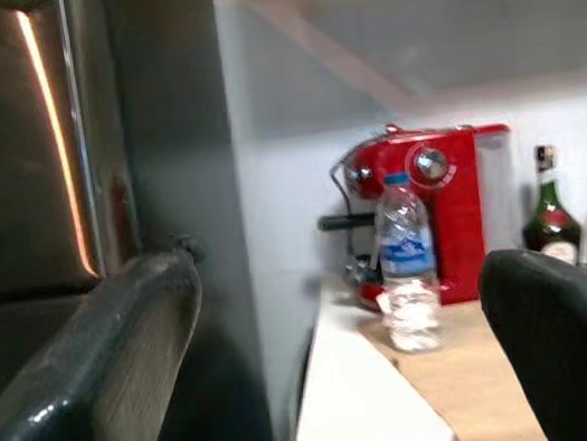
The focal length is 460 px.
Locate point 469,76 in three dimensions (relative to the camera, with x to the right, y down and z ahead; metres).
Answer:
(0.345, -0.282, 0.877)

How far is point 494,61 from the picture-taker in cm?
87.1

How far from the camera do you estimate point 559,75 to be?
863 mm

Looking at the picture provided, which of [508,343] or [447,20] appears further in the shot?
[447,20]

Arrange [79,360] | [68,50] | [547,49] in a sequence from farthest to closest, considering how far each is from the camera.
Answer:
[547,49], [68,50], [79,360]

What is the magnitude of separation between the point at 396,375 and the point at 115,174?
1.114 feet

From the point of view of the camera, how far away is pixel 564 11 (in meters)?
0.856

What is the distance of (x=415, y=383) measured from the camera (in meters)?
0.444

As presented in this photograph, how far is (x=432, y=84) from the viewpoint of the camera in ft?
2.902

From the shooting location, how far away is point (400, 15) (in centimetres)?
87.9

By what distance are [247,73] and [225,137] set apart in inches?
6.05

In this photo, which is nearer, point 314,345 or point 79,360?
point 79,360

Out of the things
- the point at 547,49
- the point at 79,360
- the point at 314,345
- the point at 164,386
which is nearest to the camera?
the point at 79,360

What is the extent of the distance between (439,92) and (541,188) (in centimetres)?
26.5

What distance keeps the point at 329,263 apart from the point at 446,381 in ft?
1.643

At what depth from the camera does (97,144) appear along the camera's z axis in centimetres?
37.3

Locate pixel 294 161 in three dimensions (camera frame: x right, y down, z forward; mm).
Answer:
(3, -117, 917)

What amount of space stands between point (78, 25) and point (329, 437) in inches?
15.45

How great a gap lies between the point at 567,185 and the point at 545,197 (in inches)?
5.05

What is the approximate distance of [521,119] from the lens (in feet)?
2.869

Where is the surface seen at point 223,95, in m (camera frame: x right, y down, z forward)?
(-0.135, -0.240, 0.880)

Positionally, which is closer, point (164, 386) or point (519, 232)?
point (164, 386)

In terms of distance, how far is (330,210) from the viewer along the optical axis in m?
0.919
